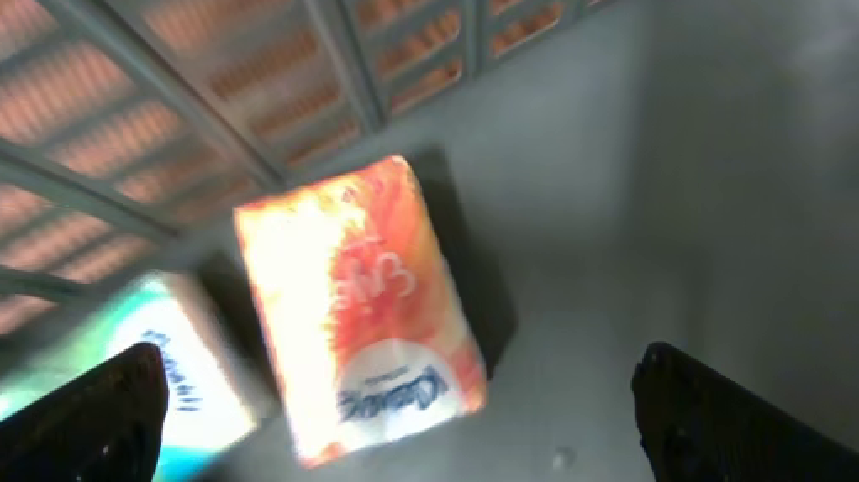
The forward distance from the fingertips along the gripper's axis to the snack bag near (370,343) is 4.1 cm.
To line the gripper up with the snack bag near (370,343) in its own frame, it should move 0.6 cm left and 3.0 cm down.
